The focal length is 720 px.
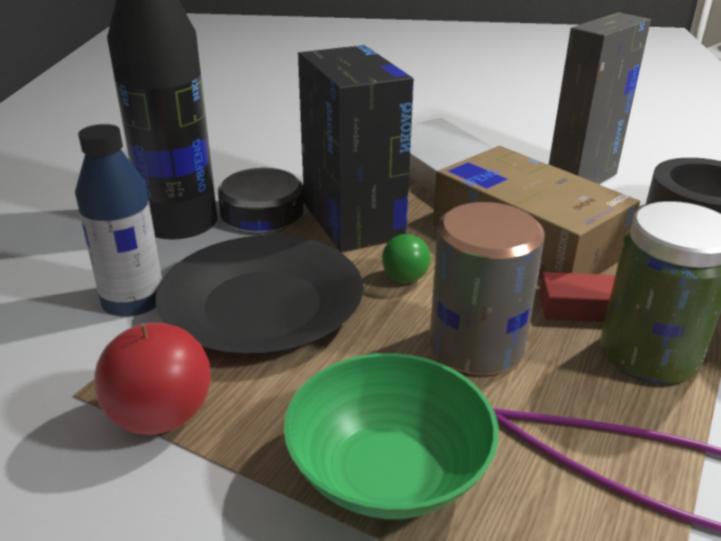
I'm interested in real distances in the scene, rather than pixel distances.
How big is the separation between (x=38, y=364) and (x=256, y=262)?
198 mm

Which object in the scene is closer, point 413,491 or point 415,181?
point 413,491

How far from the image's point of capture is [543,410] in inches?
20.01

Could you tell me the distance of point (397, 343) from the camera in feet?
1.867

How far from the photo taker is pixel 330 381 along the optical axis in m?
0.482

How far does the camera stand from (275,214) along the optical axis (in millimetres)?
699

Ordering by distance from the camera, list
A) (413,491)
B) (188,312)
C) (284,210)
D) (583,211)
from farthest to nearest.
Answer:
(284,210) → (583,211) → (188,312) → (413,491)

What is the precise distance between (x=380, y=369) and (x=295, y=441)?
8.5 cm

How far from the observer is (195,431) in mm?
489

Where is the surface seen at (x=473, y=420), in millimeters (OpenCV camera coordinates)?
(72, 96, 461)

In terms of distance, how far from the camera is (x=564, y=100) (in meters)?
0.740

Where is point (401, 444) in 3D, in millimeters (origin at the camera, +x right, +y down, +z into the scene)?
(27, 114, 476)

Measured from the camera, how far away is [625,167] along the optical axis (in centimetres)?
84.8

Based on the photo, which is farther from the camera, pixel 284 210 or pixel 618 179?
pixel 618 179

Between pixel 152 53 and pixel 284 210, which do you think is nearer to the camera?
pixel 152 53

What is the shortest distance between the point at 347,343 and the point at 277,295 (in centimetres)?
8.5

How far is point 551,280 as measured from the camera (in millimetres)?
603

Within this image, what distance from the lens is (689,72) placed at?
1144 mm

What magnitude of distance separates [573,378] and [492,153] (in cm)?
27.7

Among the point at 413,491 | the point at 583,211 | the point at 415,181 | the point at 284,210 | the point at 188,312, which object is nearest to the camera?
the point at 413,491

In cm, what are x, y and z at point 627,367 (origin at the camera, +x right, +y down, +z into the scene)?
(19.6, 7.1, 53.0)

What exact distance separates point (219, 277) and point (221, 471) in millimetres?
213

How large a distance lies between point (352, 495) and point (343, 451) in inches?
1.42
